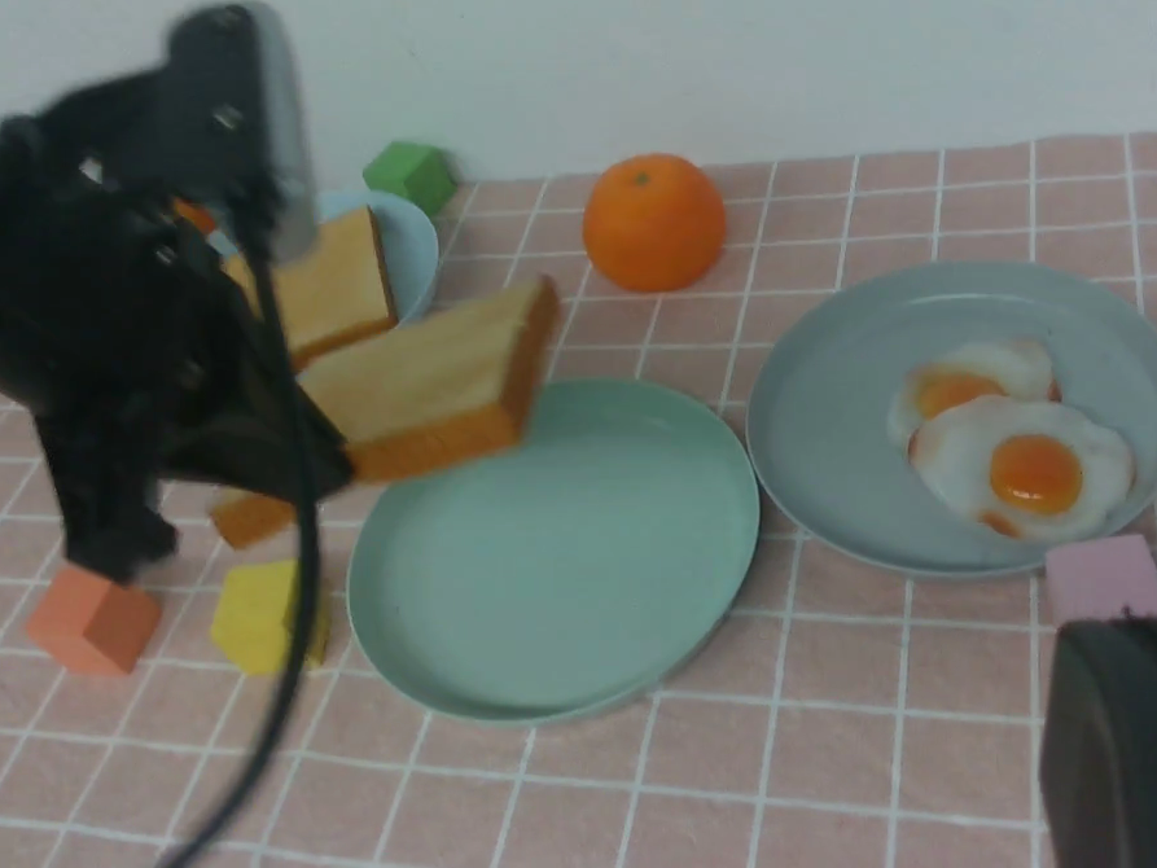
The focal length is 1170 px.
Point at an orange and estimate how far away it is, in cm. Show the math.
Location: (653, 219)
Endpoints: (582, 228), (726, 217)
Apparent size = sqrt((726 - 582)^2 + (228 - 217)^2) = 144 px
Physical size ≈ 7.6 cm
Distance from the camera = focal length * physical size / apparent size = 1170 * 7.6 / 144 = 61.8 cm
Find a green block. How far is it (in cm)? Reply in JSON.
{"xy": [410, 175], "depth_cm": 71.6}
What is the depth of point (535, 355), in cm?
42.4
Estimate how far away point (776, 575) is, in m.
0.50
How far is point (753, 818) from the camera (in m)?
0.43
